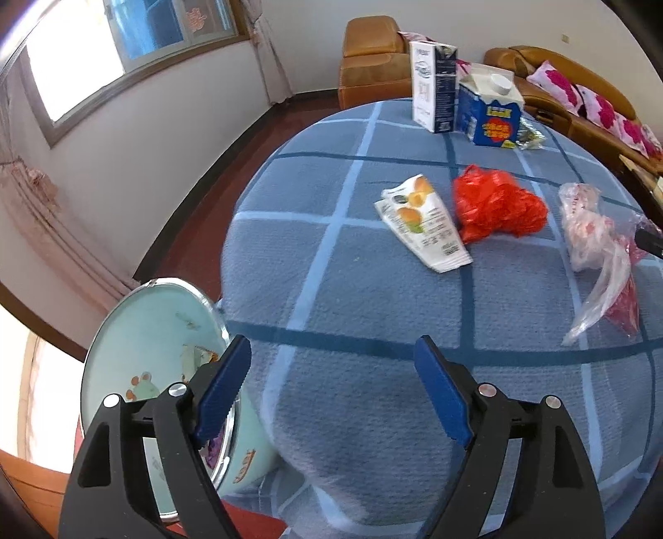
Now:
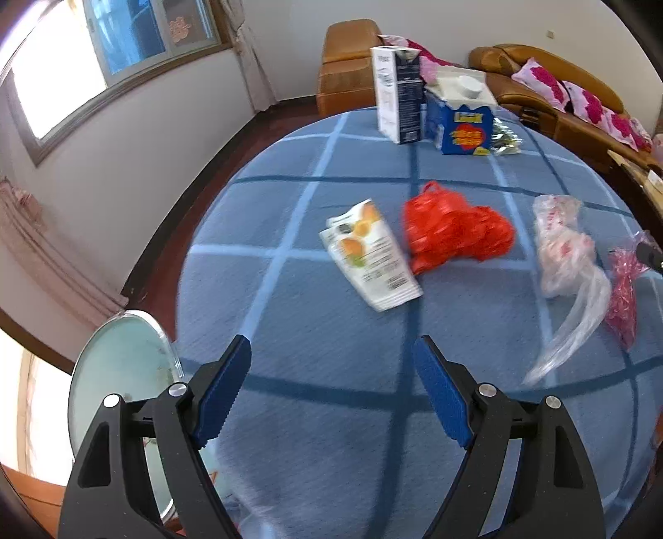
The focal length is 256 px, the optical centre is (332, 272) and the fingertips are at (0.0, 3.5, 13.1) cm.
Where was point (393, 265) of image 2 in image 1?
[446, 234]
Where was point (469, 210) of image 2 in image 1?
[515, 186]
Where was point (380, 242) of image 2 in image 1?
[434, 212]
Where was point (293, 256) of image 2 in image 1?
[348, 223]
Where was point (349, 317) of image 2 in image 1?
[410, 278]
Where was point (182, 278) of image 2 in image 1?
[227, 243]
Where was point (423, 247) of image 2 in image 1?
[473, 219]
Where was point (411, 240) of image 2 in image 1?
[462, 212]
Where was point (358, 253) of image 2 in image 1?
[416, 221]
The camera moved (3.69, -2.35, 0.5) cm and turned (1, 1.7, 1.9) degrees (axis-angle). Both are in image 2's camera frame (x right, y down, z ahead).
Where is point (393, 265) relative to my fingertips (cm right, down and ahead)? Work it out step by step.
In image 1: (446, 234)
Lens distortion: too large to triangulate
Depth by eye ~ 16.6 cm
Right of the camera = (x - centre x) * depth / focal length = (393 - 332) * 16.6 / 256 = 4.0 cm
Down from the camera = (y - centre y) * depth / focal length = (265 - 272) * 16.6 / 256 = -0.5 cm
From the fingertips = (right, down, depth) - fingertips = (4.0, -0.5, 16.6) - (0.0, 3.5, 13.1) = (4.0, -4.0, 3.5) cm
Between the fingers? no
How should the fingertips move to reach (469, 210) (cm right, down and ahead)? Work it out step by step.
In image 1: (515, 186)
Lens distortion: too large to triangulate
Depth by eye ~ 13.9 cm
Right of the camera ~ 8.5 cm
Down from the camera ~ -3.8 cm
From the fingertips = (right, down, depth) - fingertips = (8.5, -3.8, 13.9) - (0.0, 3.5, 13.1) = (8.5, -7.3, 0.8) cm
Between the fingers? no
